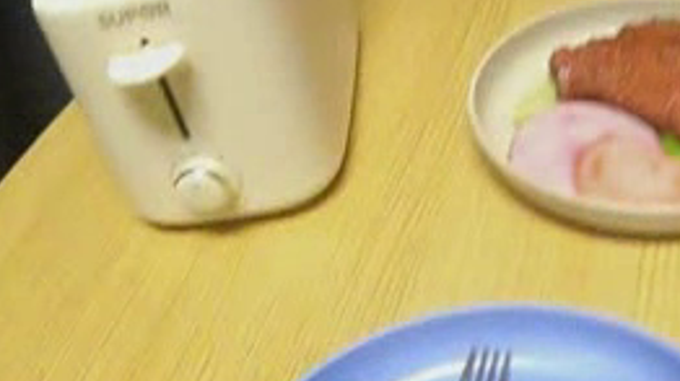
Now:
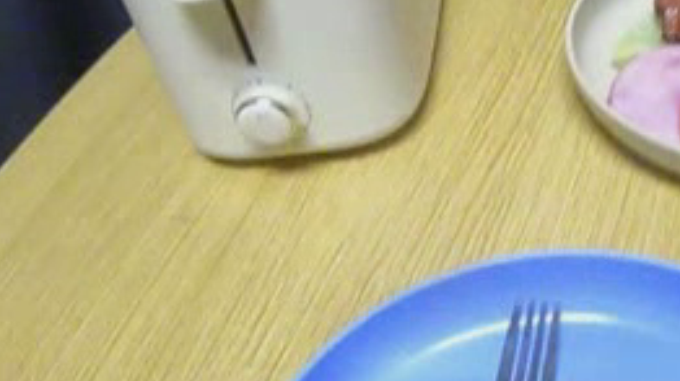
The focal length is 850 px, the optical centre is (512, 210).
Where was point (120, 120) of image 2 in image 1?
[66, 190]
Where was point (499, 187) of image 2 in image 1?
[414, 241]
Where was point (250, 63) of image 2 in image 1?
[185, 137]
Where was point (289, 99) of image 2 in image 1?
[222, 169]
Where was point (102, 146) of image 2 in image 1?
[50, 213]
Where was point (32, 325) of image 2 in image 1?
out of view
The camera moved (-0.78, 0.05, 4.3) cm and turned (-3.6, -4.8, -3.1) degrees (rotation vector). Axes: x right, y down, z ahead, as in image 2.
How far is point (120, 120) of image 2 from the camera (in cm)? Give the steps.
Match in image 1: (66, 190)
Lens distortion: too large to triangulate
Estimated depth ≈ 45.0 cm
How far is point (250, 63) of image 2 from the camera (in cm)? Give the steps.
Match in image 1: (185, 137)
Lens distortion: too large to triangulate
Estimated depth ≈ 35.5 cm
